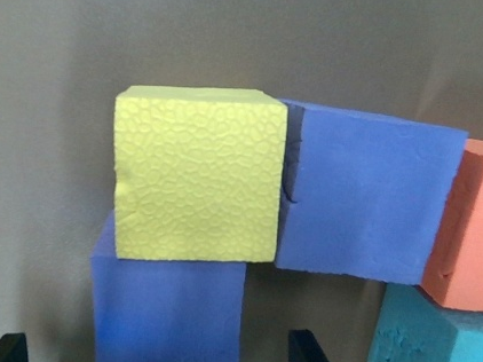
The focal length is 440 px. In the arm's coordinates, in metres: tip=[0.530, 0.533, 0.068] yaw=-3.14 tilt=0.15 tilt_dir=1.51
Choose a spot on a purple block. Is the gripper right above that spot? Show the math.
Purple block: pixel (166, 315)
Spot straight below the gripper: (160, 320)
Error right in the image ~ 0.003 m
Error up in the image ~ 0.002 m
Image right, in the arm's axes = (cos(yaw), sin(yaw)) = (cos(-3.14), sin(-3.14)) = (-1.000, -0.002)
Image up, in the arm's axes = (-sin(yaw), cos(yaw)) = (0.002, -1.000)
Move = error right * image right + error up * image up = 0.003 * (-1.000, -0.002) + 0.002 * (0.002, -1.000) = (-0.003, -0.002) m
Goal = tip + move = (0.530, 0.533) + (-0.003, -0.002) = (0.527, 0.531) m
Length of the move = sqrt((-0.003)**2 + (-0.002)**2) = 0.004 m
Lined up (within 0.02 m)? 0.004 < 0.02, so yes
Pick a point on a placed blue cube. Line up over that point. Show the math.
Placed blue cube: pixel (366, 178)
Spot straight below the gripper: (160, 320)
Error right in the image ~ 0.075 m
Error up in the image ~ 0.057 m
Image right, in the arm's axes = (cos(yaw), sin(yaw)) = (cos(-3.14), sin(-3.14)) = (-1.000, -0.002)
Image up, in the arm's axes = (-sin(yaw), cos(yaw)) = (0.002, -1.000)
Move = error right * image right + error up * image up = 0.075 * (-1.000, -0.002) + 0.057 * (0.002, -1.000) = (-0.075, -0.057) m
Goal = tip + move = (0.530, 0.533) + (-0.075, -0.057) = (0.455, 0.476) m
Length of the move = sqrt((-0.075)**2 + (-0.057)**2) = 0.094 m
Lined up to begin with (within 0.02 m)? 0.094 >= 0.02, so no
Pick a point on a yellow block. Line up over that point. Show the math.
Yellow block: pixel (199, 152)
Spot straight below the gripper: (160, 320)
Error right in the image ~ 0.016 m
Error up in the image ~ 0.068 m
Image right, in the arm's axes = (cos(yaw), sin(yaw)) = (cos(-3.14), sin(-3.14)) = (-1.000, -0.002)
Image up, in the arm's axes = (-sin(yaw), cos(yaw)) = (0.002, -1.000)
Move = error right * image right + error up * image up = 0.016 * (-1.000, -0.002) + 0.068 * (0.002, -1.000) = (-0.016, -0.068) m
Goal = tip + move = (0.530, 0.533) + (-0.016, -0.068) = (0.514, 0.465) m
Length of the move = sqrt((-0.016)**2 + (-0.068)**2) = 0.070 m
Lined up to begin with (within 0.02 m)? 0.070 >= 0.02, so no
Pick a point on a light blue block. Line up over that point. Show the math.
Light blue block: pixel (435, 356)
Spot straight below the gripper: (160, 320)
Error right in the image ~ 0.117 m
Error up in the image ~ -0.026 m
Image right, in the arm's axes = (cos(yaw), sin(yaw)) = (cos(-3.14), sin(-3.14)) = (-1.000, -0.002)
Image up, in the arm's axes = (-sin(yaw), cos(yaw)) = (0.002, -1.000)
Move = error right * image right + error up * image up = 0.117 * (-1.000, -0.002) + (-0.026) * (0.002, -1.000) = (-0.117, 0.026) m
Goal = tip + move = (0.530, 0.533) + (-0.117, 0.026) = (0.413, 0.559) m
Length of the move = sqrt((-0.117)**2 + 0.026**2) = 0.120 m
Lined up to begin with (within 0.02 m)? 0.120 >= 0.02, so no
